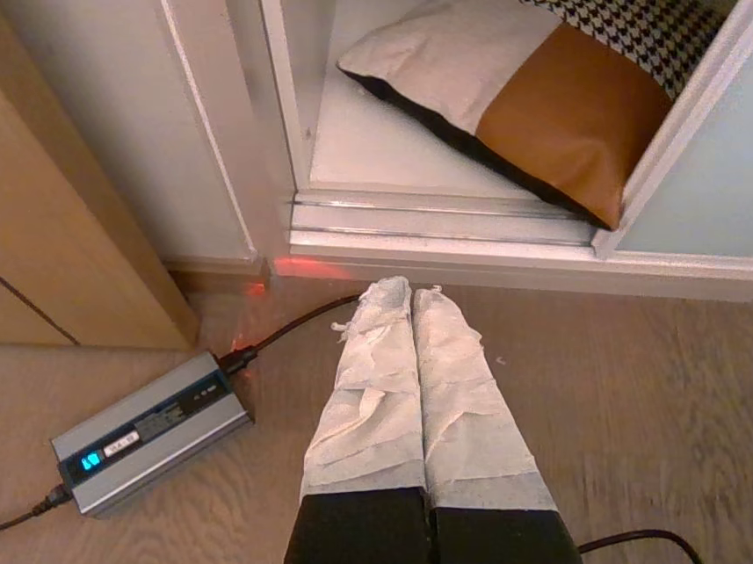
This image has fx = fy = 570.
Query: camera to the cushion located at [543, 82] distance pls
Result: 671 millimetres
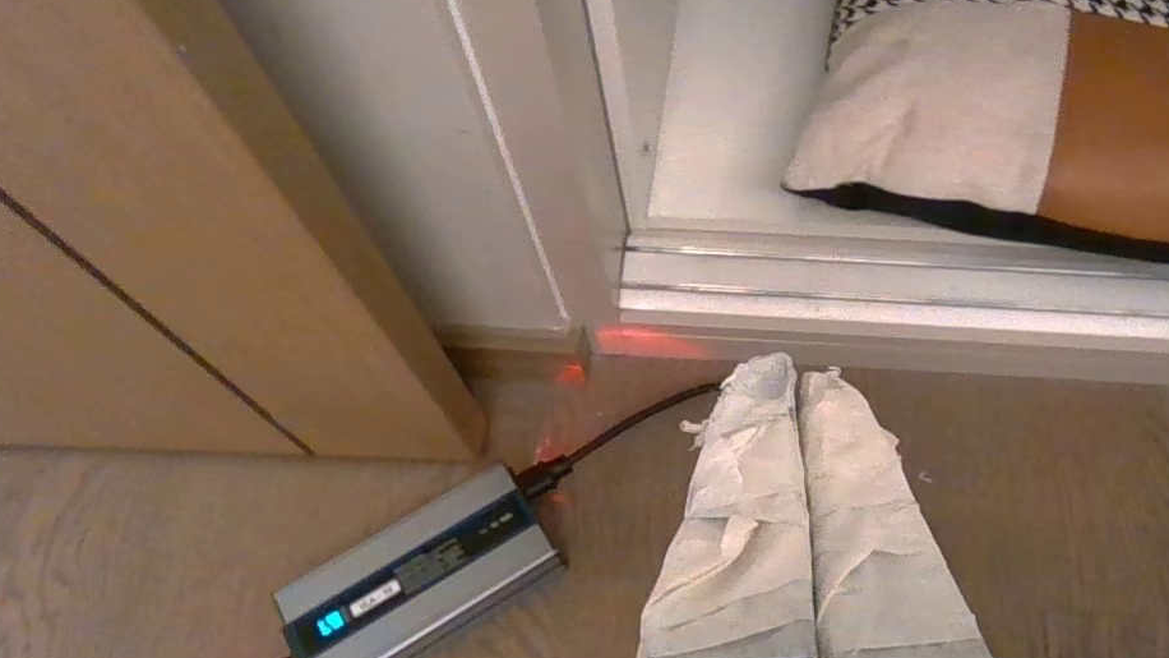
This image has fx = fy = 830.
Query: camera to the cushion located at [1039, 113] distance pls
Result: 664 millimetres
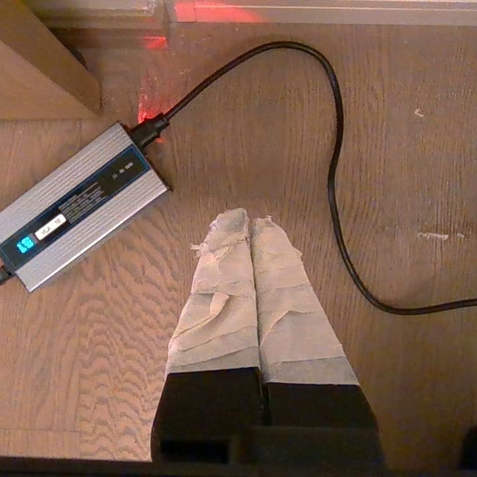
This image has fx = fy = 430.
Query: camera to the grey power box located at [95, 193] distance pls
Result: 508 millimetres
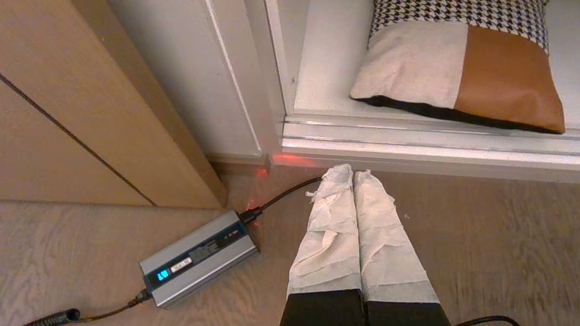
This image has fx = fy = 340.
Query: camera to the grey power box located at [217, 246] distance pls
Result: 671 millimetres
